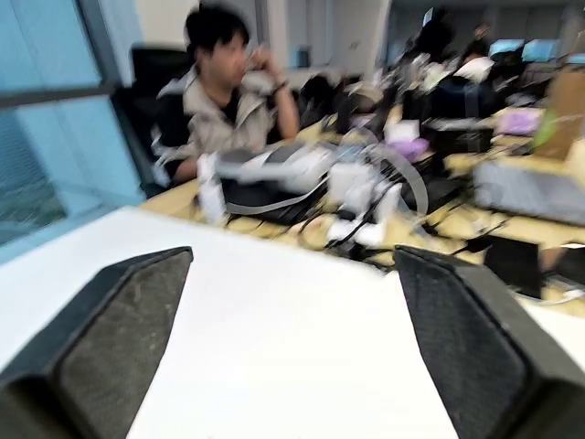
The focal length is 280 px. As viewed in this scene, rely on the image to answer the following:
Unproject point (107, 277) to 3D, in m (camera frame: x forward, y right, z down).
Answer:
(0.066, -0.044, 0.010)

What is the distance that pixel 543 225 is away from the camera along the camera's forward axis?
552mm

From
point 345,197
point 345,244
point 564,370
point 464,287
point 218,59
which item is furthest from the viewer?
point 218,59

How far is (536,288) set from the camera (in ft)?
1.280

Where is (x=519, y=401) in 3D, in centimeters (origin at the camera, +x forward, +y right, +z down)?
(4.7, 3.9, 2.8)

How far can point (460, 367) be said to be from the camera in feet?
0.211

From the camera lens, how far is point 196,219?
0.606m

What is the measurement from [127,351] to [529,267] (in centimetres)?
54.4

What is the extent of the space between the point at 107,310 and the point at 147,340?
0.058 ft

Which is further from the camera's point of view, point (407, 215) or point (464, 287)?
point (407, 215)

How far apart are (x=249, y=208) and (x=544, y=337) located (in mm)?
570

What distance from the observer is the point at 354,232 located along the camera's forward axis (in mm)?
477

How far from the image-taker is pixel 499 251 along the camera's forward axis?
1.532 ft

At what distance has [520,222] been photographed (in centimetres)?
56.1

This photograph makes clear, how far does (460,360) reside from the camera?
2.54 inches

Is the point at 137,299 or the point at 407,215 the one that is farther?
the point at 407,215

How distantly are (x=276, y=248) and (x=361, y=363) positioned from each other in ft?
0.801

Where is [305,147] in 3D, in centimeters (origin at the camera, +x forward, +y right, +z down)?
(64.0, 3.0, -20.5)

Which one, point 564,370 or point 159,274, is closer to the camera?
point 564,370

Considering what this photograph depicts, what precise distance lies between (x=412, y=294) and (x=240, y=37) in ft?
3.955

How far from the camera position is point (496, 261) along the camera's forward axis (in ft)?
1.459

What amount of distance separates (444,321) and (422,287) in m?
0.012

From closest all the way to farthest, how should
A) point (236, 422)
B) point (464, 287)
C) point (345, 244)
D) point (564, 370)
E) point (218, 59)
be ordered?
point (564, 370) → point (464, 287) → point (236, 422) → point (345, 244) → point (218, 59)
